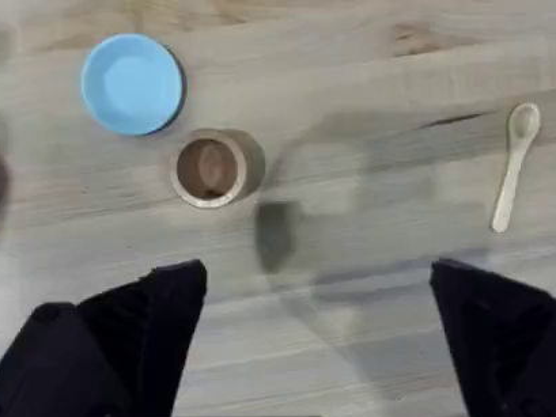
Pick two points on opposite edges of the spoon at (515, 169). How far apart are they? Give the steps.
Real span: about 10.7 cm
Edge pixels: (506, 229), (527, 103)
Span in the image = sqrt((527 - 506)^2 + (229 - 103)^2) = 128 px
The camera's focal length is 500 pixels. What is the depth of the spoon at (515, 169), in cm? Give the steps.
Distance = focal length * real span / span in the image = 500 * 10.7 / 128 = 41.8 cm
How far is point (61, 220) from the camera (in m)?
0.417
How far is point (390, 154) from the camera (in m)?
0.421
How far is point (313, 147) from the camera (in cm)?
41.8
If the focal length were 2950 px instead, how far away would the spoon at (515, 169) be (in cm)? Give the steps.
Distance = focal length * real span / span in the image = 2950 * 10.7 / 128 = 246.6 cm
